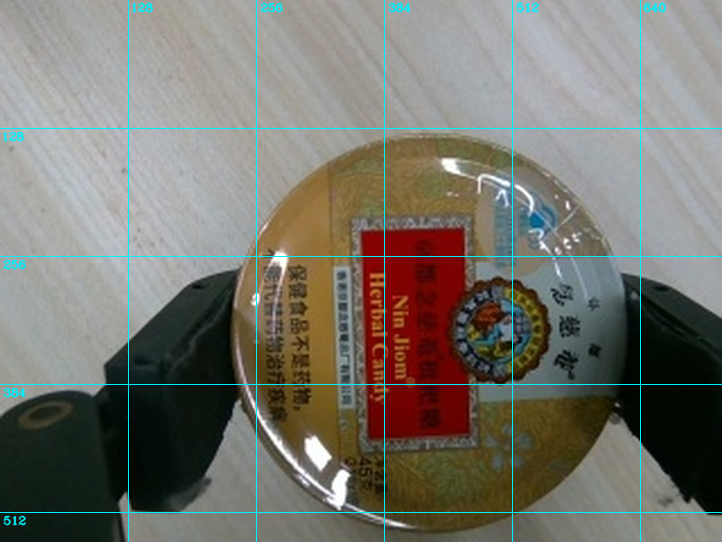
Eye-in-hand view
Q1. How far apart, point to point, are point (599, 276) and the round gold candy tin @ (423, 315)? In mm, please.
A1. approx 28 mm

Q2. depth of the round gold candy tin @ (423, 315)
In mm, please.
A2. 72 mm, roughly.

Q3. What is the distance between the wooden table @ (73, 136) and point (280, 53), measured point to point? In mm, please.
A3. approx 56 mm

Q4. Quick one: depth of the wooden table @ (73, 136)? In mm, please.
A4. Roughly 125 mm from the viewpoint.

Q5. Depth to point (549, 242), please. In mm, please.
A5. It's roughly 73 mm from the lens.

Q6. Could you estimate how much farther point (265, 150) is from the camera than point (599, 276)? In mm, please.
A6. Point (265, 150) is 52 mm farther back.

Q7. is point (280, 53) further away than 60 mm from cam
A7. Yes

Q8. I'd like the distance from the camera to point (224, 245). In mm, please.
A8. Its depth is about 126 mm.

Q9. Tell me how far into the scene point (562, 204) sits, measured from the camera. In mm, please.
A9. Estimated at 73 mm.

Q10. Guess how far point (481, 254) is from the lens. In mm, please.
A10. Depth: 72 mm.

